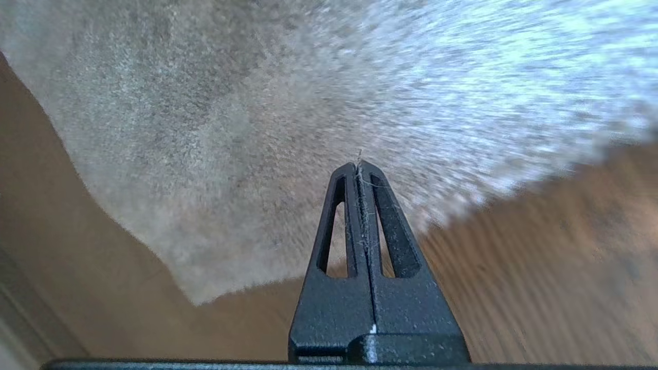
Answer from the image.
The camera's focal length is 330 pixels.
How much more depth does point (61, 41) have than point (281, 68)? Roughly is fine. 81 millimetres.
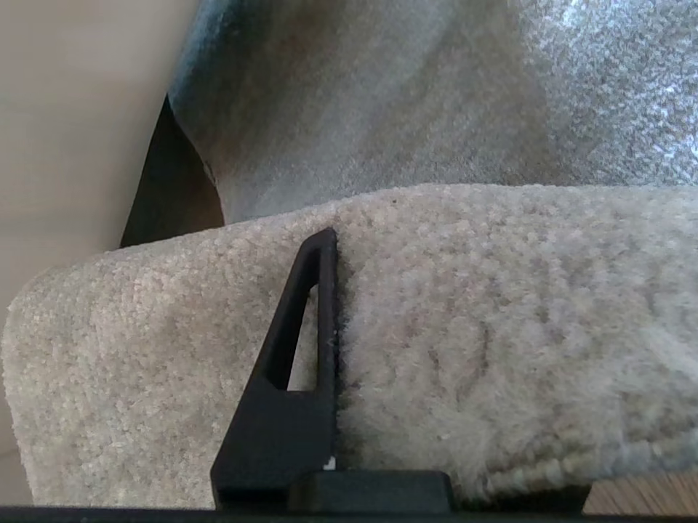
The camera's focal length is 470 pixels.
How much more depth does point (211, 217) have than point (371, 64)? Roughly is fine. 178 millimetres.
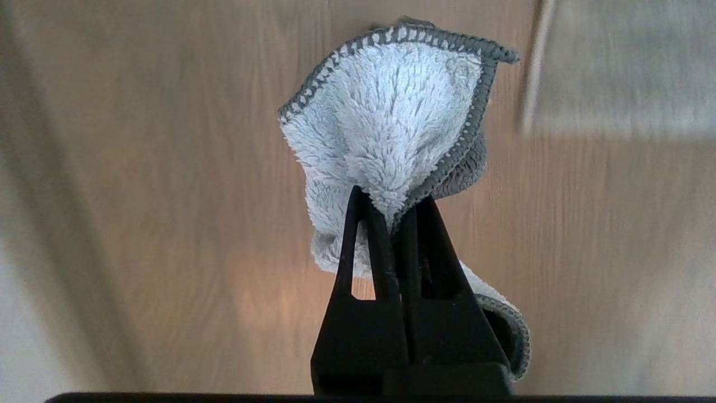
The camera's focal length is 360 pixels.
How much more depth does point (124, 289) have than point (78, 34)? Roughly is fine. 105 millimetres.
